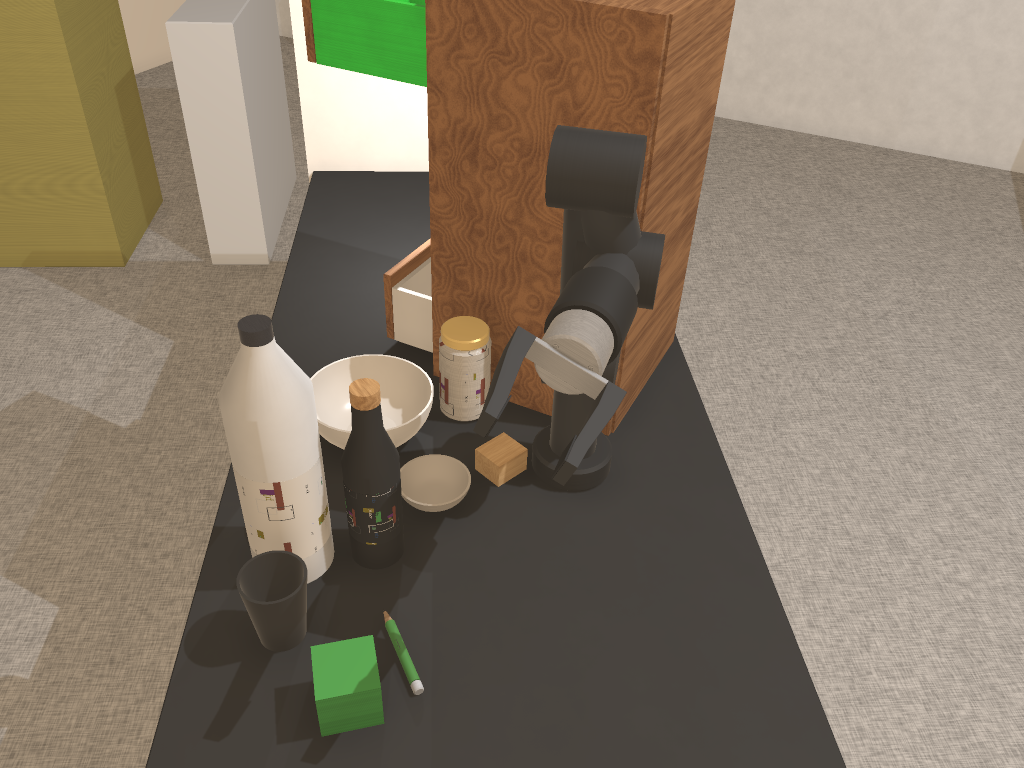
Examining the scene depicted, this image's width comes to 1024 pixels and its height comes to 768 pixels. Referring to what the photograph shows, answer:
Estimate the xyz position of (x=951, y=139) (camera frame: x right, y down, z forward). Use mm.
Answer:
(1900, -1057, 3711)

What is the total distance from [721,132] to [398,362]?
3179 millimetres

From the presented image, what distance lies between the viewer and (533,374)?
45.31 inches

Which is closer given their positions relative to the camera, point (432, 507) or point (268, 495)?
point (268, 495)

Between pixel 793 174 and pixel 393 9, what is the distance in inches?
114.96

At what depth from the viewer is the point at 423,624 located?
895 millimetres

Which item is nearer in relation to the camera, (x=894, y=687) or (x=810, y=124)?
(x=894, y=687)

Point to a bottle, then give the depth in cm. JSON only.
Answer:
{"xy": [276, 449], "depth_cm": 81.0}

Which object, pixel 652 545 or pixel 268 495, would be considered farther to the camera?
pixel 652 545

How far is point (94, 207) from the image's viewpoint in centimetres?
263.0

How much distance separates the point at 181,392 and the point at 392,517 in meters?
1.54

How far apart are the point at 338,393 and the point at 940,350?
2063 millimetres

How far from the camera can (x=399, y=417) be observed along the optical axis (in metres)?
1.15

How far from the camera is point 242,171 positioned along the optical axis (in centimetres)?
260.6

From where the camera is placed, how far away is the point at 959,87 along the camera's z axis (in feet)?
11.79

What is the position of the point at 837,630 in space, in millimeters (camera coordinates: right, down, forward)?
(656, 497, 1730)

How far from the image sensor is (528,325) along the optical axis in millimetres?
1110

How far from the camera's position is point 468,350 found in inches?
42.76

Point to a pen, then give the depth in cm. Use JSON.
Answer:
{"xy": [403, 654], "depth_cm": 85.3}
